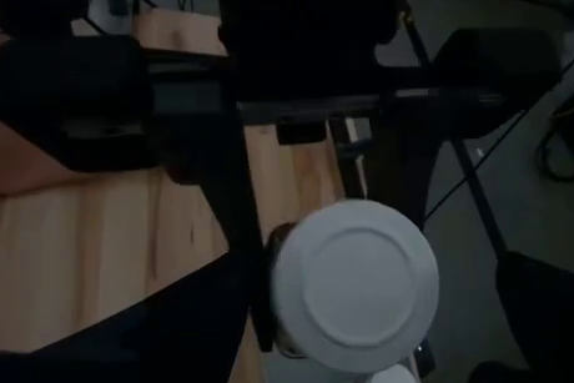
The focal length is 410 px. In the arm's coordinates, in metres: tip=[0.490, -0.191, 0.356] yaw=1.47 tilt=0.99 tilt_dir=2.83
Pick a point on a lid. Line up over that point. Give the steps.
Lid: pixel (355, 287)
Spot straight below the gripper: (379, 268)
Gap right in the image ≈ -0.006 m
Gap up in the image ≈ -0.005 m
Image right, in the arm's axes = (cos(yaw), sin(yaw)) = (cos(1.47), sin(1.47)) = (0.101, 0.995)
Image up, in the arm's axes = (-sin(yaw), cos(yaw)) = (-0.995, 0.101)
Move = gap right · image right + gap up · image up = -0.006 · (0.101, 0.995) + (-0.005) · (-0.995, 0.101) = (0.004, -0.006) m
New position = tip + move = (0.490, -0.191) + (0.004, -0.006) = (0.494, -0.197) m
Distance to move = √(0.004² + (-0.006)²) = 0.007 m
Lined up before the move (within 0.02 m)? 0.007 < 0.02, so yes
